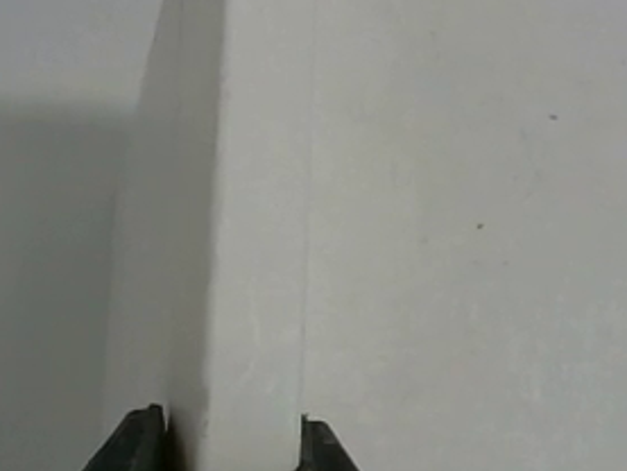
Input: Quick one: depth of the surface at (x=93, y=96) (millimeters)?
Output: 399 millimeters.
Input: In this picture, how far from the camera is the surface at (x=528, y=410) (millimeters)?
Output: Roughly 162 millimeters.
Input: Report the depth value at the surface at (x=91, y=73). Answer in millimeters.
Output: 401 millimeters from the camera.
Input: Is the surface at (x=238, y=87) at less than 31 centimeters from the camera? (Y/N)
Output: Y
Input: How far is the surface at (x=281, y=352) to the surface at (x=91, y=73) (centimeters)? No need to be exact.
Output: The distance is about 31 centimeters.
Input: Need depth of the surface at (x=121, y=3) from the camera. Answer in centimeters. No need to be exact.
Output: It's roughly 41 centimeters from the lens.
